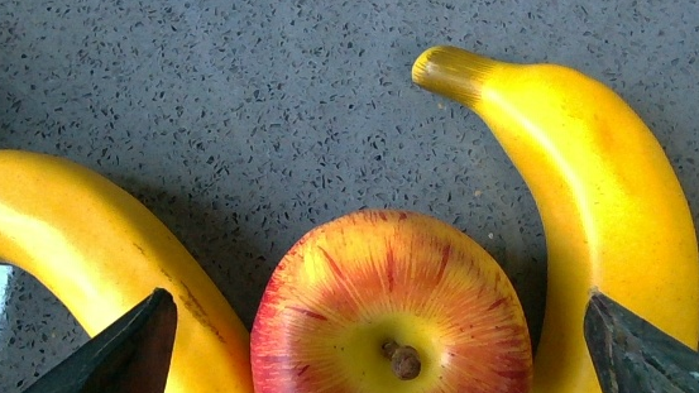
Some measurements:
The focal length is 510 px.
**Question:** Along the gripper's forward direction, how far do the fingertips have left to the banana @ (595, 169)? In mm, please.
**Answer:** 61 millimeters

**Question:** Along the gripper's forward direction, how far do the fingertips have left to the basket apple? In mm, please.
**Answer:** 9 millimeters

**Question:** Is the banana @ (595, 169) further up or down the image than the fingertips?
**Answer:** up

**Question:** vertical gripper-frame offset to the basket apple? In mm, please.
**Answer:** 21 millimeters down

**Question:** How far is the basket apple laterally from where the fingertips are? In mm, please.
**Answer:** 7 millimeters to the right

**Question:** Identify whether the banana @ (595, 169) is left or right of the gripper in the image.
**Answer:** right

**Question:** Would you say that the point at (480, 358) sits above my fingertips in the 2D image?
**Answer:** no

